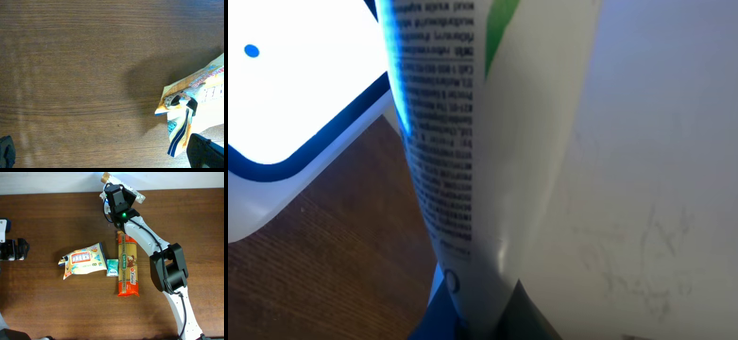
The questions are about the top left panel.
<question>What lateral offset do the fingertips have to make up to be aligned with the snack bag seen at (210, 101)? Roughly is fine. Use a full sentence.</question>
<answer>The horizontal offset in the image from the tool tip to the snack bag seen at (210, 101) is 185mm right.</answer>
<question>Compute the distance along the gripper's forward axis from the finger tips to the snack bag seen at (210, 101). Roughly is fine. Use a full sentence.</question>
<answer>In the pointing direction, the distance still to close between the jaws and the snack bag seen at (210, 101) is 184mm.</answer>
